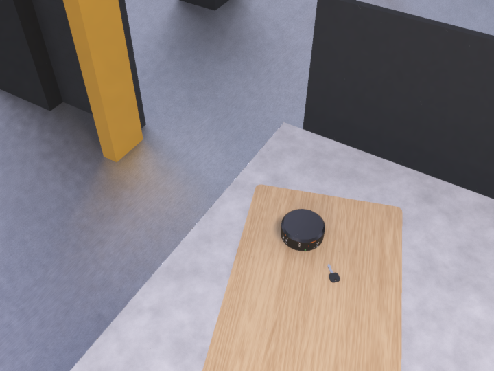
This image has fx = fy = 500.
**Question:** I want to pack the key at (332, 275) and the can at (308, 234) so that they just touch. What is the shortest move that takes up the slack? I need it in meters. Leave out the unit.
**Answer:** 0.041

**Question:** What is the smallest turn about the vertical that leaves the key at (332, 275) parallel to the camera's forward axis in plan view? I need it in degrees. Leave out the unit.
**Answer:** 15

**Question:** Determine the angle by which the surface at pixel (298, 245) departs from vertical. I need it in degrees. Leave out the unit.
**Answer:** 1

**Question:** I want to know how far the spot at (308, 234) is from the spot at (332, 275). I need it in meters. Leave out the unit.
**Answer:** 0.088

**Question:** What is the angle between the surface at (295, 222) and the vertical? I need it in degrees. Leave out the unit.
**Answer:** 90

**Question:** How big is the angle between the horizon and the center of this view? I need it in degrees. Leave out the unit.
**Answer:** 46

